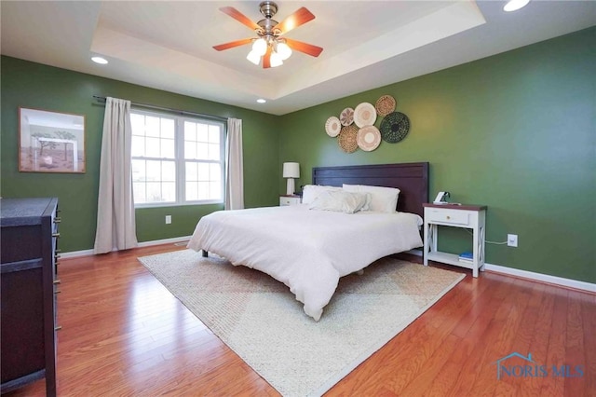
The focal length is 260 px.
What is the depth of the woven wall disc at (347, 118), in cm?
430.9
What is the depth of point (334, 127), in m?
4.547
